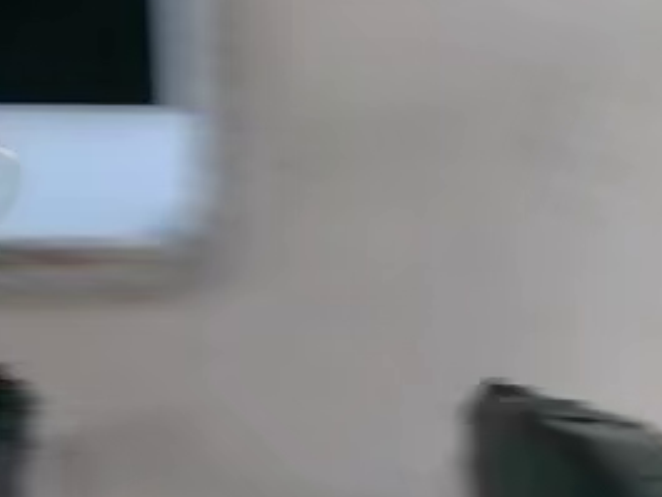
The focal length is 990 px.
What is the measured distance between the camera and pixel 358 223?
127mm

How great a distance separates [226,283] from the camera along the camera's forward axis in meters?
0.119

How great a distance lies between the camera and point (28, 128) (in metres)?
0.108

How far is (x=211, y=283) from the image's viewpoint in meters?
0.118

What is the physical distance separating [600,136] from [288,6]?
0.150ft

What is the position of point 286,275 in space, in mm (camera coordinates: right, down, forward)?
(-6, 3, 122)

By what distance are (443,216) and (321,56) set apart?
0.026 metres

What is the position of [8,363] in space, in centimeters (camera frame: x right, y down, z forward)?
(-3.6, 1.3, 10.7)

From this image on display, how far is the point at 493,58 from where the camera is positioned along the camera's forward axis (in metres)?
0.140

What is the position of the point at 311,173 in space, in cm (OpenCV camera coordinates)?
(-0.3, -0.9, 12.7)

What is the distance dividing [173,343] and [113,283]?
0.010m

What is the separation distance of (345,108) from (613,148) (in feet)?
0.124

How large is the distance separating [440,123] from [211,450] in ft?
0.175

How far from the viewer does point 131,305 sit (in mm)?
114

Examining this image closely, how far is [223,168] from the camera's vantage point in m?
0.123

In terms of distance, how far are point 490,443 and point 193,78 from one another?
0.176 ft

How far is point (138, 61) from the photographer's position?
0.115 metres

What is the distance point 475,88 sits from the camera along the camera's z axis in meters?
0.138
